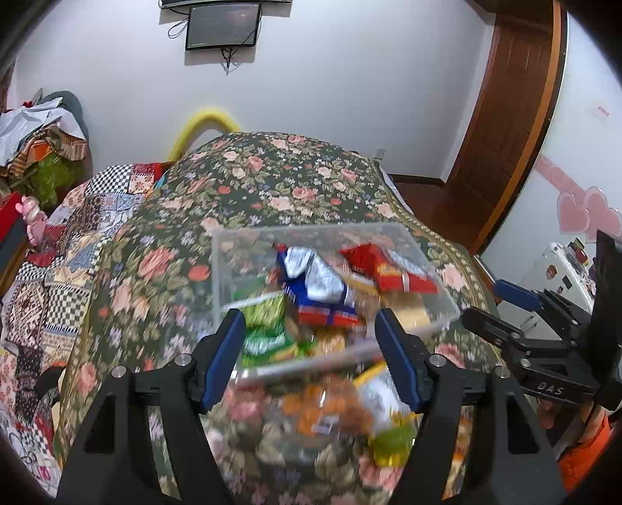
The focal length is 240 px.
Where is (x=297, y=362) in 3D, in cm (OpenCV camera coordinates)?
(-1.1, 8.6, 17.2)

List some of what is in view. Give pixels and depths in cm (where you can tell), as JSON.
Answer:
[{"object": "white-yellow pack", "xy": [385, 392], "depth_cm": 19.9}, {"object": "blue-and-silver pack", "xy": [315, 280], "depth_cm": 20.3}, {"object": "red pack", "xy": [389, 272], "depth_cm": 24.1}, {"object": "wooden door", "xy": [513, 97]}, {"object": "patchwork quilt", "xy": [78, 241]}, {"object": "green pack", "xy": [266, 323], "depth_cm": 19.3}]

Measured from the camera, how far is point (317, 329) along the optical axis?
0.217m

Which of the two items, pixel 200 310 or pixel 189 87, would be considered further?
pixel 189 87

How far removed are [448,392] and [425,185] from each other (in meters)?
2.439

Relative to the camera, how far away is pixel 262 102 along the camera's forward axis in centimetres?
125.3

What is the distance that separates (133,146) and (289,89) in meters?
1.057

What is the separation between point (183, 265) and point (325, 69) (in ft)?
4.900

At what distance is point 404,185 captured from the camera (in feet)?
6.700

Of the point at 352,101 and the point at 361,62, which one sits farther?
the point at 352,101

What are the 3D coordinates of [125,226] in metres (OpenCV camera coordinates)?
(-0.359, -0.048, 0.358)

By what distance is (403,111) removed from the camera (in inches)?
60.60

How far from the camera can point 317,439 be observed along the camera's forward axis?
0.160 m

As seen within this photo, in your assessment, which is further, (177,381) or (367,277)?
(367,277)

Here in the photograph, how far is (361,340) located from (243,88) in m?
1.474

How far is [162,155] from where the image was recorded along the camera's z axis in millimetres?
1238

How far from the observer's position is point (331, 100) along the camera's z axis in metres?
1.363

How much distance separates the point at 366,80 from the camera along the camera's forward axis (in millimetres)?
1298
